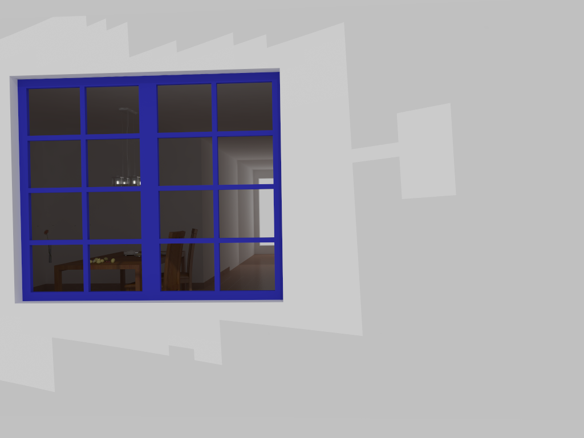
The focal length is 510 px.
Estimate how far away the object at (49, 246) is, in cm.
554.7
